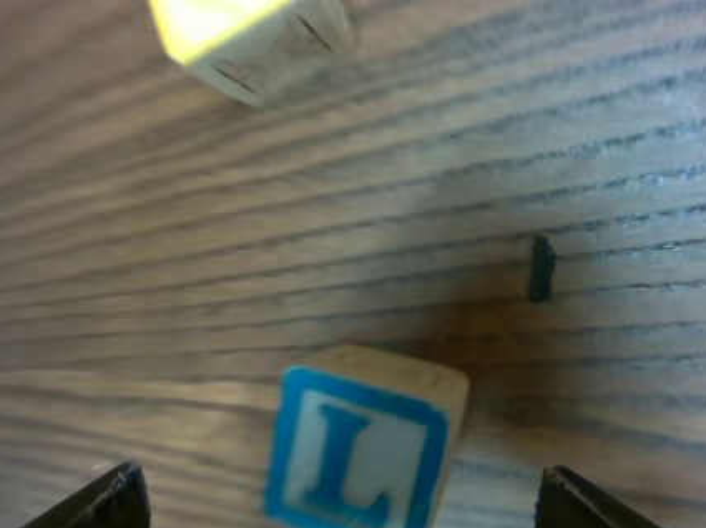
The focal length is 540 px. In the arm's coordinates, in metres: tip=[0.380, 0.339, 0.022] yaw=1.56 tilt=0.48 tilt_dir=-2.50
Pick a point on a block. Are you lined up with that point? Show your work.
Block: pixel (371, 412)
Spot straight below the gripper: (338, 494)
Error right in the picture ≈ 0.006 m
Error up in the picture ≈ 0.015 m
Picture right, in the arm's axes = (cos(yaw), sin(yaw)) = (cos(1.56), sin(1.56)) = (0.011, 1.000)
Picture up, in the arm's axes = (-sin(yaw), cos(yaw)) = (-1.000, 0.011)
Move = error right · picture right + error up · picture up = 0.006 · (0.011, 1.000) + 0.015 · (-1.000, 0.011) = (-0.015, 0.006) m
New position = tip + move = (0.380, 0.339) + (-0.015, 0.006) = (0.365, 0.345) m
Length of the move = √((-0.015)² + 0.006²) = 0.016 m
Lined up (within 0.02 m)? 0.016 < 0.02, so yes
